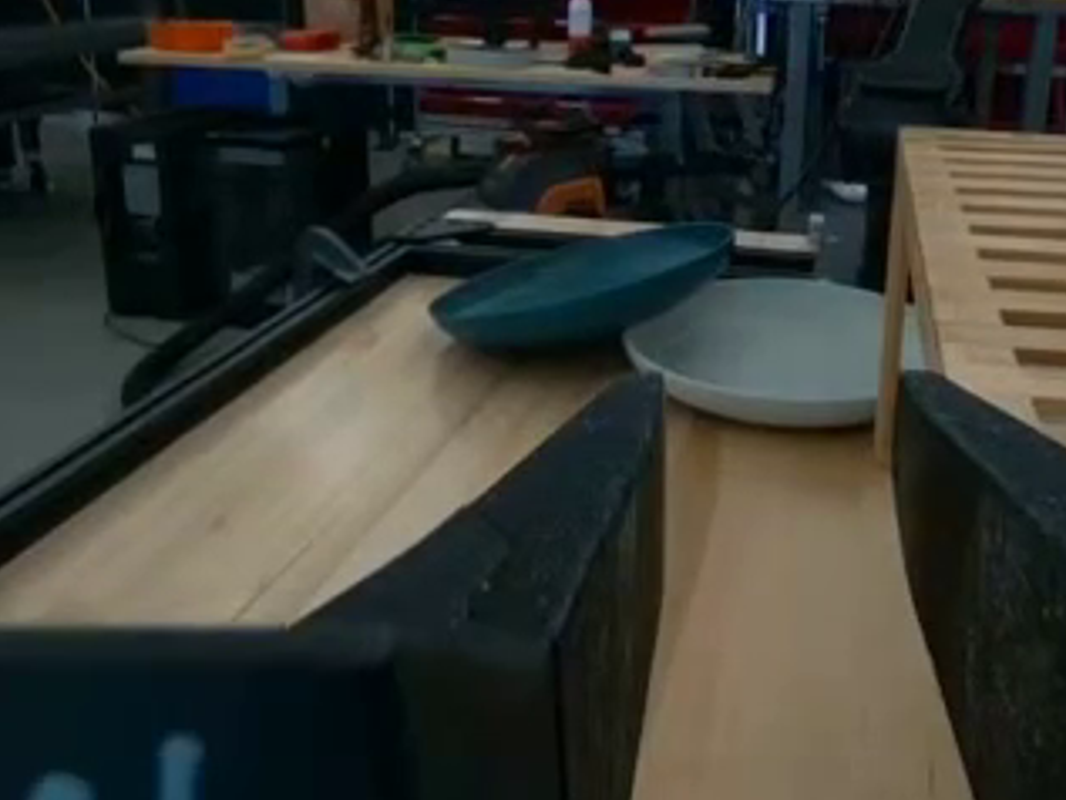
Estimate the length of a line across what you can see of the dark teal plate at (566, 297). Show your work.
Physical size ≈ 17.1 cm
Edge pixels: (452, 335), (728, 249)
Apparent size = sqrt((728 - 452)^2 + (335 - 249)^2) = 289 px
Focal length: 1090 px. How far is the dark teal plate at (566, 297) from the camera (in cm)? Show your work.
Distance from the camera = focal length * physical size / apparent size = 1090 * 17.1 / 289 = 64.5 cm
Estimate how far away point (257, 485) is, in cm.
50.9
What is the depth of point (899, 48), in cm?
76.8
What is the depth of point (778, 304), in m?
0.727
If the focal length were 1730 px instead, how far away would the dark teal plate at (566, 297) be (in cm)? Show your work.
Distance from the camera = focal length * physical size / apparent size = 1730 * 17.1 / 289 = 102.4 cm
